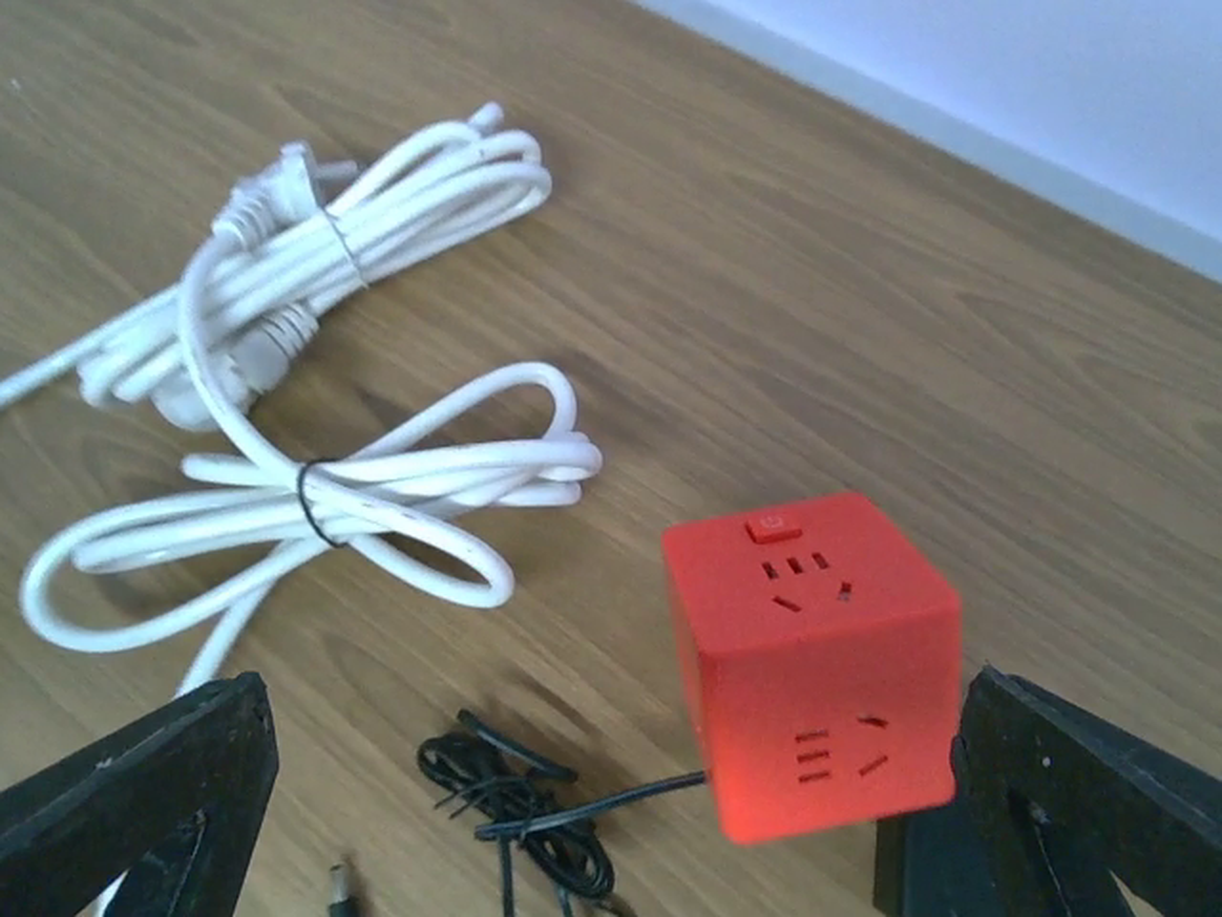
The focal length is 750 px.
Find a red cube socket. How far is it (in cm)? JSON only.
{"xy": [816, 625], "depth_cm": 16.1}
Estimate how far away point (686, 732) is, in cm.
22.9
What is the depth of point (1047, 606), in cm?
23.8
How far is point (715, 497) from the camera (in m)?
0.255
